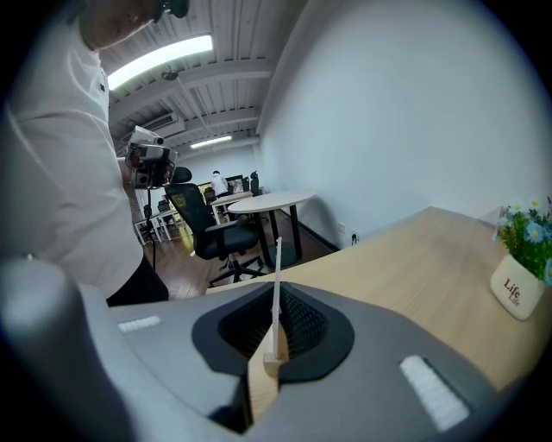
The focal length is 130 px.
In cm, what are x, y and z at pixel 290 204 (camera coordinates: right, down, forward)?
(10.2, -12.0, 102.7)

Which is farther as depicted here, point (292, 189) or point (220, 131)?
point (220, 131)

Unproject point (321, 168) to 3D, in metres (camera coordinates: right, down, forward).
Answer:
(0.486, -0.559, 1.350)

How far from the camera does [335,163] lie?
1098 millimetres

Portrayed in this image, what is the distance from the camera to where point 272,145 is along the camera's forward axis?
2936 mm

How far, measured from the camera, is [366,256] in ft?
0.88

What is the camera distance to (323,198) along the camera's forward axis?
148.5cm

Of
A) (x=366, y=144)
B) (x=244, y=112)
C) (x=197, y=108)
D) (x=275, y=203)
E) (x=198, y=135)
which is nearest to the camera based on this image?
(x=366, y=144)

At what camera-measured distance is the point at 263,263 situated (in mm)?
1577

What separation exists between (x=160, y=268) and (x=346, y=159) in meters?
3.11

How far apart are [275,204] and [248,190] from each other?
2.88 meters

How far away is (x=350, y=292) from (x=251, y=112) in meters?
4.29

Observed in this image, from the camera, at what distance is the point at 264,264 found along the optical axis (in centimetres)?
155.6

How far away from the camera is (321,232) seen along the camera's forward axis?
67.95 inches

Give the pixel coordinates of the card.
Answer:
(277, 275)

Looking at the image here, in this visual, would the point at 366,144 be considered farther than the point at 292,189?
No

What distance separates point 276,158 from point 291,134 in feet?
3.58

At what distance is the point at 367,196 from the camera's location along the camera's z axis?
0.85 metres
